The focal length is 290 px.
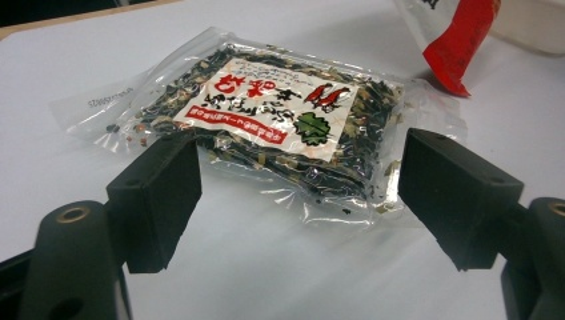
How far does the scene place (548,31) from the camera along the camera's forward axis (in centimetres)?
31.0

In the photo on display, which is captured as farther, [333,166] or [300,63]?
[300,63]

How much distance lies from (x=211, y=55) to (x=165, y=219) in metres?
0.236

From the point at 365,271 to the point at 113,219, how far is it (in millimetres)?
129

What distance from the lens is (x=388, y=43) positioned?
333mm

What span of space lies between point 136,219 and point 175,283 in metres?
0.092

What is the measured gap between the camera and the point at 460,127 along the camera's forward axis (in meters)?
0.238

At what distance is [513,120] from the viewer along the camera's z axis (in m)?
0.247

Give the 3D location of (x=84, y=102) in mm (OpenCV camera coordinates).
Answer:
(-167, -49, 242)

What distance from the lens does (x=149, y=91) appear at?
0.240 metres

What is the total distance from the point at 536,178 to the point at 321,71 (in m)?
0.185

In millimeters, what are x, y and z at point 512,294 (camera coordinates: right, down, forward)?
(53, 31, 66)

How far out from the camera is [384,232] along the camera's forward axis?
0.561 feet

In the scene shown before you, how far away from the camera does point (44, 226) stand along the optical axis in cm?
6.5

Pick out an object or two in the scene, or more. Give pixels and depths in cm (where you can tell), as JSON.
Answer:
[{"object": "clear packet", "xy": [267, 114]}, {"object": "red packet", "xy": [460, 46], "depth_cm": 25.2}]

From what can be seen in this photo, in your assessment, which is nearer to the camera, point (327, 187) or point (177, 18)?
point (327, 187)

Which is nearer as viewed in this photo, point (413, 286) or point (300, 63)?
point (413, 286)

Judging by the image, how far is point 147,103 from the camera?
0.750 feet
